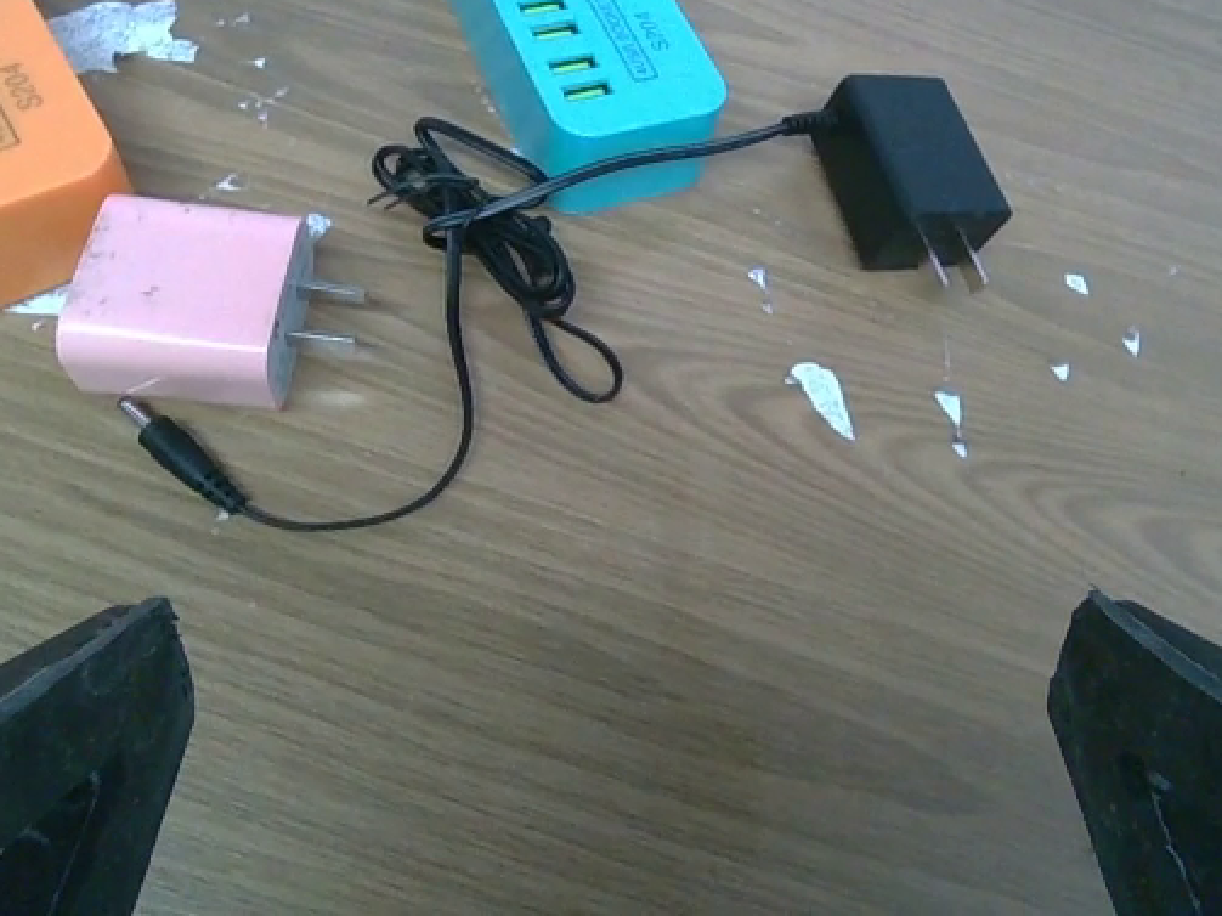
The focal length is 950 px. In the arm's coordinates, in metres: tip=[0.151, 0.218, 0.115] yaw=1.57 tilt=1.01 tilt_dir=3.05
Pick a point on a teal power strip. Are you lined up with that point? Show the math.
Teal power strip: pixel (593, 59)
Going straight down, the gripper lands at: (548, 782)
Offset right in the picture ≈ 0.003 m
Offset up in the picture ≈ 0.166 m
Picture right, in the arm's axes = (cos(yaw), sin(yaw)) = (cos(1.57), sin(1.57)) = (0.001, 1.000)
Picture up, in the arm's axes = (-sin(yaw), cos(yaw)) = (-1.000, 0.001)
Move = offset right × picture right + offset up × picture up = 0.003 × (0.001, 1.000) + 0.166 × (-1.000, 0.001) = (-0.166, 0.003) m
Goal = tip + move = (0.151, 0.218) + (-0.166, 0.003) = (-0.015, 0.221) m
Distance to move = √((-0.166)² + 0.003²) = 0.166 m
Lined up (within 0.02 m)? 0.166 ≥ 0.02, so no
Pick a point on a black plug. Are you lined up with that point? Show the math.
Black plug: pixel (904, 168)
Going straight down, the gripper lands at: (548, 782)
Offset right in the picture ≈ 0.085 m
Offset up in the picture ≈ 0.143 m
Picture right, in the arm's axes = (cos(yaw), sin(yaw)) = (cos(1.57), sin(1.57)) = (0.001, 1.000)
Picture up, in the arm's axes = (-sin(yaw), cos(yaw)) = (-1.000, 0.001)
Move = offset right × picture right + offset up × picture up = 0.085 × (0.001, 1.000) + 0.143 × (-1.000, 0.001) = (-0.143, 0.085) m
Goal = tip + move = (0.151, 0.218) + (-0.143, 0.085) = (0.008, 0.303) m
Distance to move = √((-0.143)² + 0.085²) = 0.166 m
Lined up (within 0.02 m)? 0.166 ≥ 0.02, so no
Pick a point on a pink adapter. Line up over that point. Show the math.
Pink adapter: pixel (188, 297)
Going straight down, the gripper lands at: (548, 782)
Offset right in the picture ≈ -0.080 m
Offset up in the picture ≈ 0.087 m
Picture right, in the arm's axes = (cos(yaw), sin(yaw)) = (cos(1.57), sin(1.57)) = (0.001, 1.000)
Picture up, in the arm's axes = (-sin(yaw), cos(yaw)) = (-1.000, 0.001)
Move = offset right × picture right + offset up × picture up = -0.080 × (0.001, 1.000) + 0.087 × (-1.000, 0.001) = (-0.087, -0.080) m
Goal = tip + move = (0.151, 0.218) + (-0.087, -0.080) = (0.064, 0.138) m
Distance to move = √((-0.087)² + (-0.080)²) = 0.118 m
Already lined up (within 0.02 m)? 0.118 ≥ 0.02, so no
